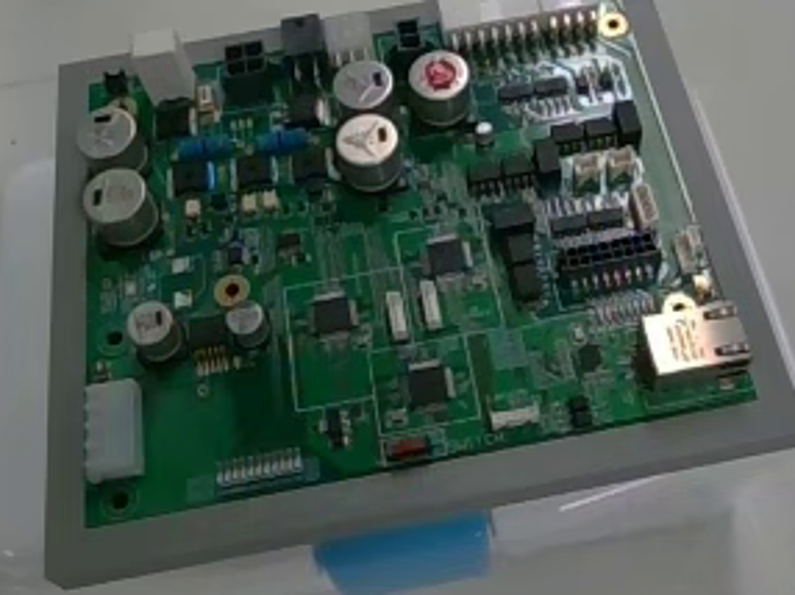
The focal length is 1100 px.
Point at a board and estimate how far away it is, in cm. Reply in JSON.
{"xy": [334, 371], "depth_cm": 28.9}
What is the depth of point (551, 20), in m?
0.341
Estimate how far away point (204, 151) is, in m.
0.328
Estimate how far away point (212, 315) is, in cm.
29.5
